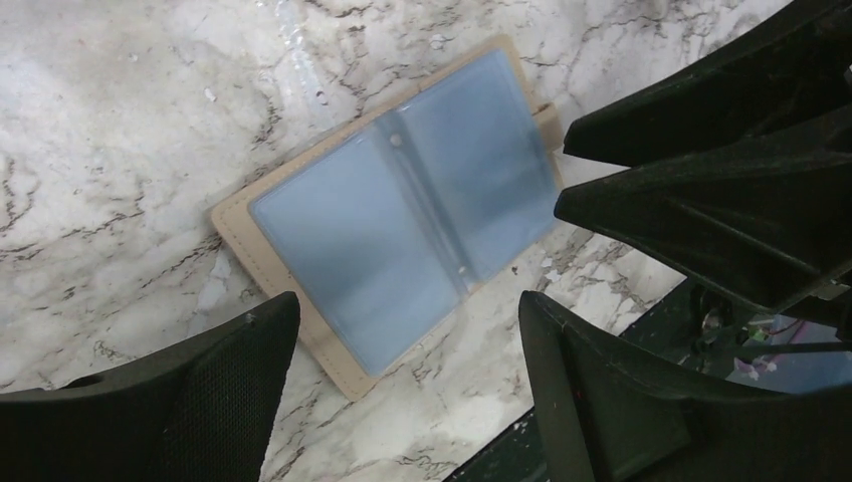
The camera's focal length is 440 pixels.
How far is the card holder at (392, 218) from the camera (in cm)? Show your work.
Actual size ≈ 9.7 cm
Edge pixels: (355, 122), (469, 293)
Size in the image = √((469 - 355)² + (293 - 122)²) = 206 px
Depth = focal length × actual size / size in the image = 440 × 9.7 / 206 = 20.7 cm
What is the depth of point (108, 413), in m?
0.059
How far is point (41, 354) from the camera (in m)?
0.139
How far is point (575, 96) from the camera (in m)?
0.246
